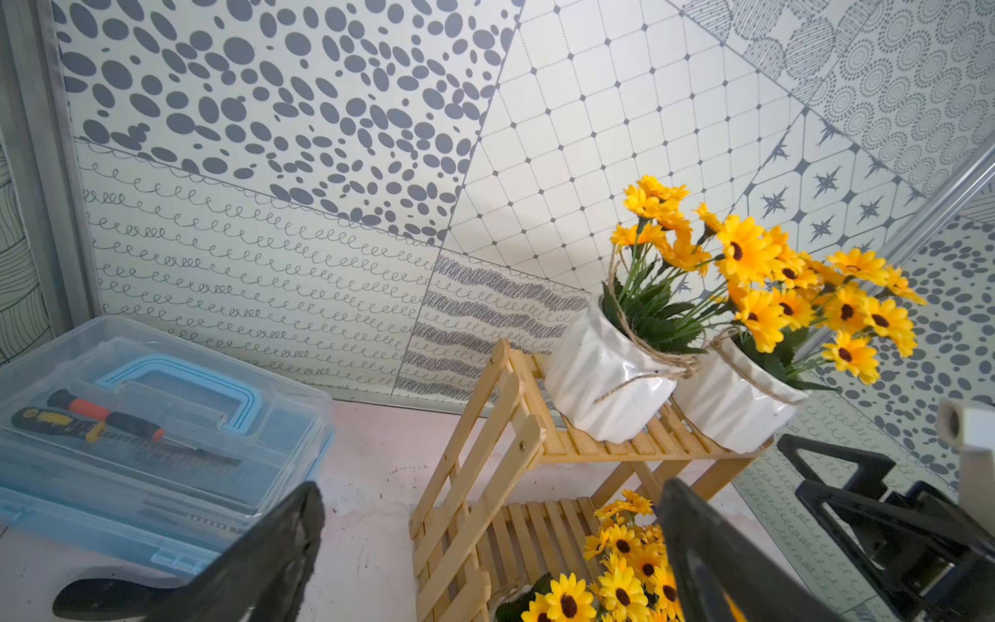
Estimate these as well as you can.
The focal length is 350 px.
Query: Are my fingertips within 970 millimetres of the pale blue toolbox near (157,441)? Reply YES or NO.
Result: YES.
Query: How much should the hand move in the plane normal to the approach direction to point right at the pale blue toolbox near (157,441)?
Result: 308 millimetres to the left and 164 millimetres down.
